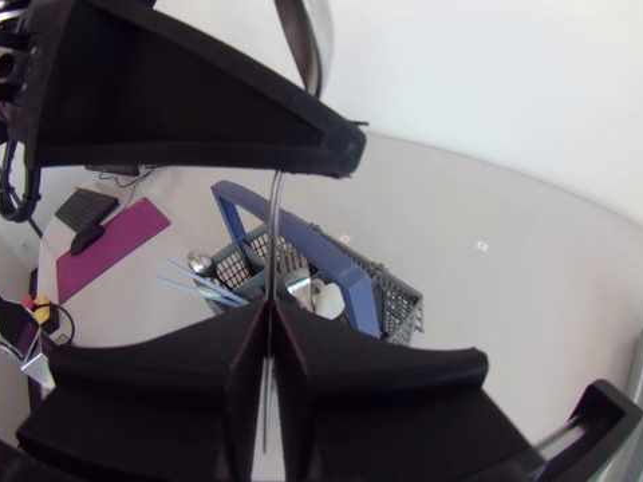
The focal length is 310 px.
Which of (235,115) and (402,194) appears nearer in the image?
(235,115)

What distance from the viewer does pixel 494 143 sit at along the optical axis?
1.919 ft

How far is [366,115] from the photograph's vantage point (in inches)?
31.63

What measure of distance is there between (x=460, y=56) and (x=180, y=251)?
2.371ft

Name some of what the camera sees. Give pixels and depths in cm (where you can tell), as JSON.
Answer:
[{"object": "basket", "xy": [393, 301], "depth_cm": 29.3}, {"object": "handle", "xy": [276, 214]}]

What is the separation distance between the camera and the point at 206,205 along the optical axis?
2.250ft

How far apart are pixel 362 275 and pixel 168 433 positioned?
6.10 inches

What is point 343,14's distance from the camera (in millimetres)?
617

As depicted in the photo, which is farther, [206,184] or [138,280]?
[206,184]

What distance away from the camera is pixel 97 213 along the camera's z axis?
74.9cm

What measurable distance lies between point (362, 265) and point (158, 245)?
0.488 m

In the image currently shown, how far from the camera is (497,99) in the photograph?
1.695 ft

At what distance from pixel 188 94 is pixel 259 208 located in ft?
0.587

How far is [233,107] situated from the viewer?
6.3 cm

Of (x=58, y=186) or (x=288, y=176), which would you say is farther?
(x=58, y=186)

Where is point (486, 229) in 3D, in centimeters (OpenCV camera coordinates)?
(28.7, -1.6, 47.0)

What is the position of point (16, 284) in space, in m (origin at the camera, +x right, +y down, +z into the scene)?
(-2.279, 0.387, 1.422)

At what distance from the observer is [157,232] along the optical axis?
63.7cm
